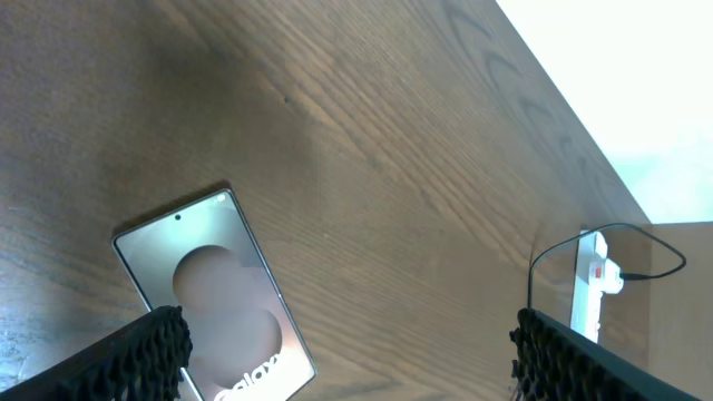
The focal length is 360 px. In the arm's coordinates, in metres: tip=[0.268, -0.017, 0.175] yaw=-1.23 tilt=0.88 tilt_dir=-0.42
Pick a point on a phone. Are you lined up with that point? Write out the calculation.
Phone: at (189, 254)
Spot straight below the gripper: (180, 281)
Offset right in the image ≈ 0.004 m
Offset up in the image ≈ 0.018 m
Image right, in the arm's axes = (cos(yaw), sin(yaw)) = (cos(-1.23), sin(-1.23)) = (0.334, -0.942)
Image up, in the arm's axes = (-sin(yaw), cos(yaw)) = (0.942, 0.334)
Move = offset right * image right + offset up * image up = 0.004 * (0.334, -0.942) + 0.018 * (0.942, 0.334) = (0.018, 0.002) m
New position = tip + move = (0.268, -0.017) + (0.018, 0.002) = (0.286, -0.015) m
Length of the move = sqrt(0.018^2 + 0.002^2) = 0.018 m
Lined up (within 0.02 m)? 0.018 < 0.02, so yes
